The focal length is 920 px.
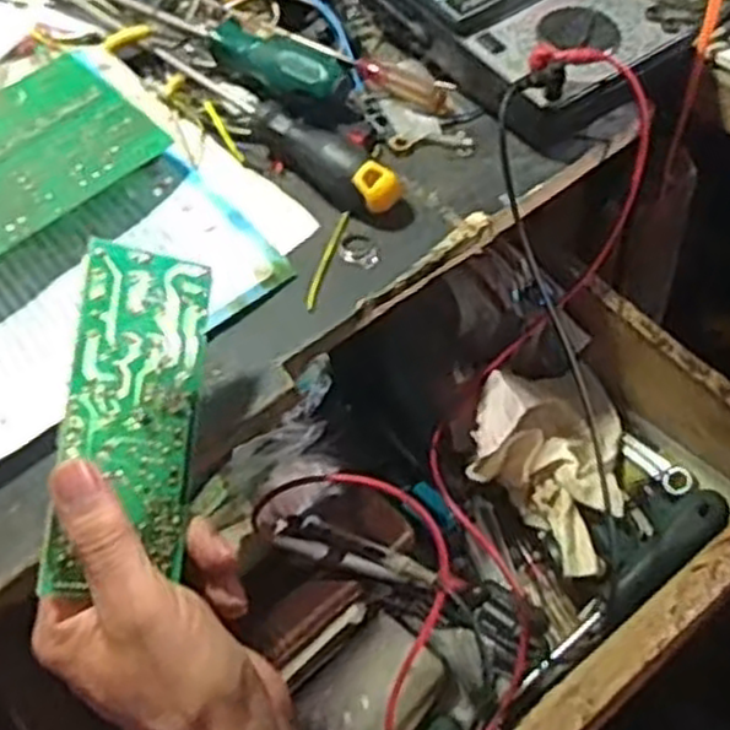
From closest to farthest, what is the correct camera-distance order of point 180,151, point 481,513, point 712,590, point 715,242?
point 712,590 < point 180,151 < point 481,513 < point 715,242

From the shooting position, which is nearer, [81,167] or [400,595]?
[81,167]

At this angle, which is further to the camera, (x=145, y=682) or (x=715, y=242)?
(x=715, y=242)

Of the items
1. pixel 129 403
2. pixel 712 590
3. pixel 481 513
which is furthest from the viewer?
pixel 481 513

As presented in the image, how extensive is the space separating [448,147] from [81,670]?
0.322 metres

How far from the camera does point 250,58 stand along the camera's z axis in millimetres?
520

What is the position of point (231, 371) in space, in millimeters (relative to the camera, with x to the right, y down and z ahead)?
(-64, 3, 439)

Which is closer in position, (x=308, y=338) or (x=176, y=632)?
(x=176, y=632)

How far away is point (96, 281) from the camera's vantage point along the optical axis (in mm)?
376

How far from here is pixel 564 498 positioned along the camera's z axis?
1.790ft

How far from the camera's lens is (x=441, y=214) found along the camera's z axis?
484mm

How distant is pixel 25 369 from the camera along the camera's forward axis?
44.3 centimetres

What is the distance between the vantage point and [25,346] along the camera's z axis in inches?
17.77

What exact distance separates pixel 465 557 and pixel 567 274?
185 mm

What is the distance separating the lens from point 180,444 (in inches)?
15.12

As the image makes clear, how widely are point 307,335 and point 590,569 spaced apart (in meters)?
0.223

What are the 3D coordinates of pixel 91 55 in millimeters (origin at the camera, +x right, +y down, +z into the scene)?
(-160, -181, 531)

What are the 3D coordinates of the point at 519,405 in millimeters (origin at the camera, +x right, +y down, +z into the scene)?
(95, 25, 560)

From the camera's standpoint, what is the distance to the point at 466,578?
56.9cm

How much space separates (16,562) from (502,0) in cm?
38.3

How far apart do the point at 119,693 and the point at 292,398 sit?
14.8cm

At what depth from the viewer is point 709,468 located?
554 mm

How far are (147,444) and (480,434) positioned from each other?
0.741 ft
